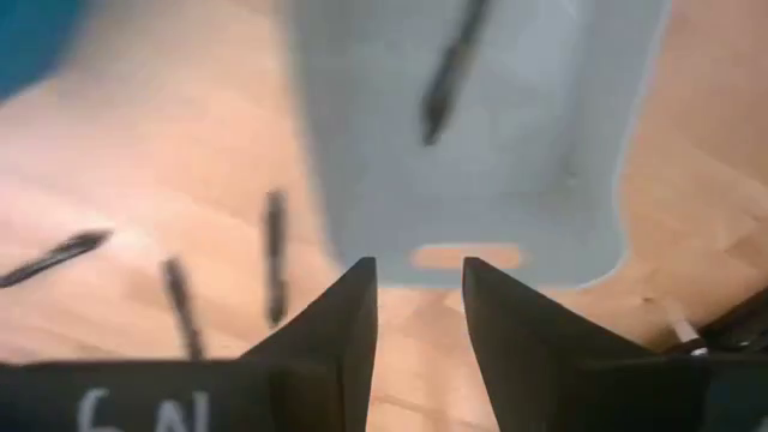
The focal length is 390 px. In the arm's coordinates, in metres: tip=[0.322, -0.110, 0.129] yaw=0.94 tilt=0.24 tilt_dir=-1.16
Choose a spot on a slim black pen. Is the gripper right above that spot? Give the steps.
Slim black pen: at (450, 72)
Spot straight below the gripper: (432, 116)
Gap right in the image ~ 0.008 m
Gap up in the image ~ 0.024 m
Image right, in the arm's axes = (cos(yaw), sin(yaw)) = (cos(0.94), sin(0.94)) = (0.590, 0.808)
Image up, in the arm's axes = (-sin(yaw), cos(yaw)) = (-0.808, 0.590)
Move = gap right * image right + gap up * image up = 0.008 * (0.590, 0.808) + 0.024 * (-0.808, 0.590) = (-0.015, 0.021) m
Target = tip + move = (0.322, -0.110) + (-0.015, 0.021) = (0.307, -0.089) m
Length of the move = sqrt((-0.015)**2 + 0.021**2) = 0.026 m
Lined up (within 0.02 m)? 0.026 >= 0.02, so no
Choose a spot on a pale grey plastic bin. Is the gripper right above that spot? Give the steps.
Pale grey plastic bin: at (528, 144)
Spot straight below the gripper: (432, 116)
Gap right in the image ~ 0.058 m
Gap up in the image ~ -0.016 m
Image right, in the arm's axes = (cos(yaw), sin(yaw)) = (cos(0.94), sin(0.94)) = (0.590, 0.808)
Image up, in the arm's axes = (-sin(yaw), cos(yaw)) = (-0.808, 0.590)
Move = gap right * image right + gap up * image up = 0.058 * (0.590, 0.808) + (-0.016) * (-0.808, 0.590) = (0.047, 0.037) m
Target = tip + move = (0.322, -0.110) + (0.047, 0.037) = (0.369, -0.073) m
Length of the move = sqrt(0.047**2 + 0.037**2) = 0.060 m
Lined up (within 0.02 m)? 0.060 >= 0.02, so no
